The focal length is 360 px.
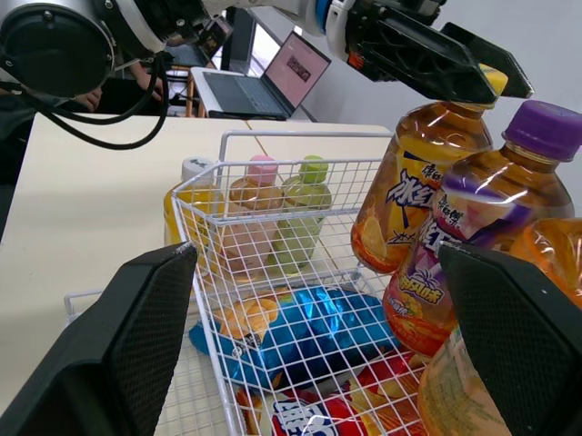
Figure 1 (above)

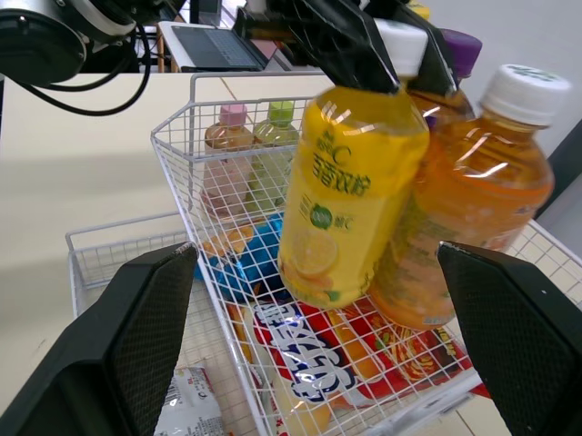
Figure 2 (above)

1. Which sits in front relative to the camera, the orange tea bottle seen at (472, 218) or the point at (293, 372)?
The orange tea bottle seen at (472, 218)
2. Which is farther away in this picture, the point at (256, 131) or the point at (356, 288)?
The point at (256, 131)
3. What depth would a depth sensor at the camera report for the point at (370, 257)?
0.202 m
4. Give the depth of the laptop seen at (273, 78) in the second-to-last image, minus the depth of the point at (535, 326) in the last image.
1.310 m
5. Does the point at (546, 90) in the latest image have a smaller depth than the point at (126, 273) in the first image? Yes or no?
No
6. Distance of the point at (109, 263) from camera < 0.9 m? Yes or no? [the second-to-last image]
Yes
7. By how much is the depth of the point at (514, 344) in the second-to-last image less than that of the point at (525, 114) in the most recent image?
0.088 m
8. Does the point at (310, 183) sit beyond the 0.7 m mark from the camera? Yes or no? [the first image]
No
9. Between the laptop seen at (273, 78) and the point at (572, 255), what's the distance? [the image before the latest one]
1.371 m
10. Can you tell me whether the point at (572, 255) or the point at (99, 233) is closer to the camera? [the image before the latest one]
The point at (572, 255)
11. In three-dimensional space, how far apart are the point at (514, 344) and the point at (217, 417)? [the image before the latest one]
0.304 m
